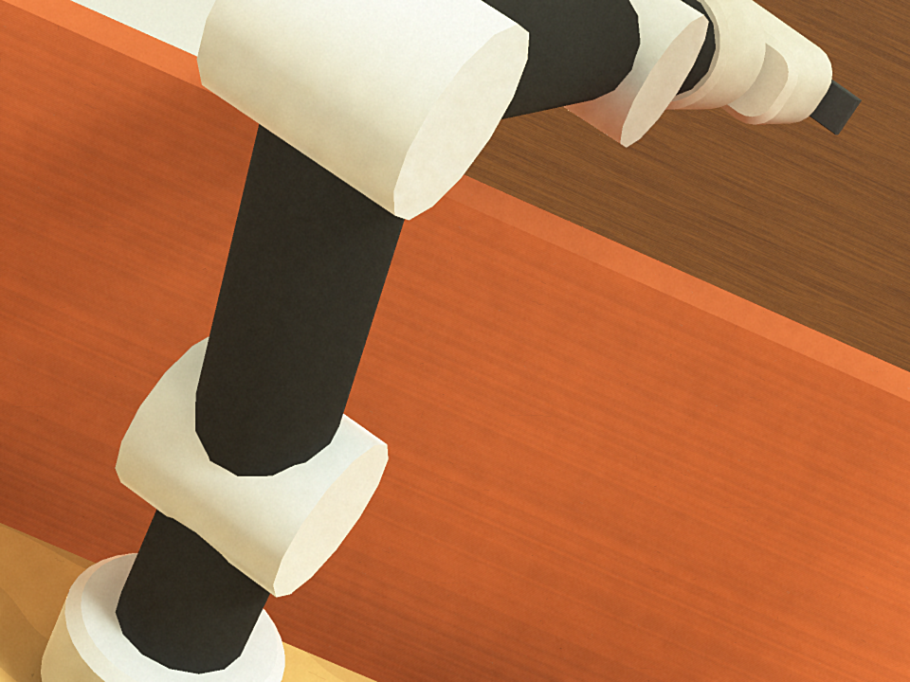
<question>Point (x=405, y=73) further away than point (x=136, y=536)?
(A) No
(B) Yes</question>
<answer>A</answer>
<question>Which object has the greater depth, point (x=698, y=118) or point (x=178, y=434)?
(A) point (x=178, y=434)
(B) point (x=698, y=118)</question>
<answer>B</answer>
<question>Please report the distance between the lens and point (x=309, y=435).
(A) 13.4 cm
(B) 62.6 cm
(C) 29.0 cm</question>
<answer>B</answer>
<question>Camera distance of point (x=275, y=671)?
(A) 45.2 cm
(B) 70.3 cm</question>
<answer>B</answer>
